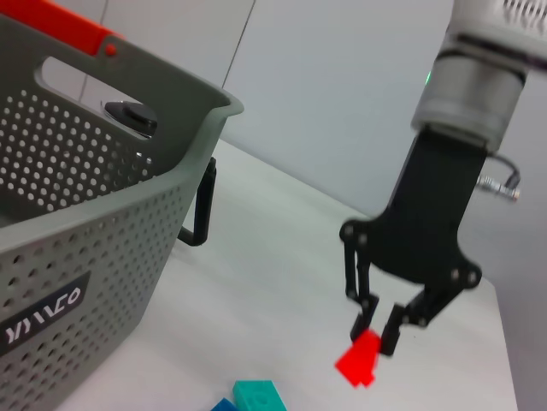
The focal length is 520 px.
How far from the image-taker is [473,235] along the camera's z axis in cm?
87.6

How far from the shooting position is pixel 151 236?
0.317 metres

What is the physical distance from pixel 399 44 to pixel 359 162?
202mm

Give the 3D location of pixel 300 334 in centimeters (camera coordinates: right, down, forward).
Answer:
(3.1, 11.9, 49.7)

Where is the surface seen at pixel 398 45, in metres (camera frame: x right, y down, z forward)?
(0.213, -0.267, 0.856)

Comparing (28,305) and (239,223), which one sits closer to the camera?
(28,305)

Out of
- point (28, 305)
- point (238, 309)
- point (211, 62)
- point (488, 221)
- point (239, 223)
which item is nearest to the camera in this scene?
point (28, 305)

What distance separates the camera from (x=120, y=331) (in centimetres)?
35.3

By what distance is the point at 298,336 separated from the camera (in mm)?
493

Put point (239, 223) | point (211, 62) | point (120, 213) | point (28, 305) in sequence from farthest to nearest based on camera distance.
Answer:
1. point (211, 62)
2. point (239, 223)
3. point (120, 213)
4. point (28, 305)

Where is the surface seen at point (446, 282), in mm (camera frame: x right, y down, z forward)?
(112, 46, 328)

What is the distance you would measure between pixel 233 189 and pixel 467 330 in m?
0.369

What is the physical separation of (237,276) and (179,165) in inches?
10.33

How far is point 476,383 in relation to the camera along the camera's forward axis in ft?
1.811

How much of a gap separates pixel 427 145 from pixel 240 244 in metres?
0.332

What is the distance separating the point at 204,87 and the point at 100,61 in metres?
0.091

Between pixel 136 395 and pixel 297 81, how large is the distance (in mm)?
688

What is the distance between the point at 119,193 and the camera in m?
0.244

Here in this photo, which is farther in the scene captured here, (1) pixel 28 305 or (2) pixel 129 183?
(2) pixel 129 183

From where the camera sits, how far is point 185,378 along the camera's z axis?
15.07 inches

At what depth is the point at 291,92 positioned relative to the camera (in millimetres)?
933

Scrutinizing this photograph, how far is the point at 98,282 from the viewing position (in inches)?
10.71

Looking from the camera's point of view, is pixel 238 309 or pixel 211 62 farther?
pixel 211 62
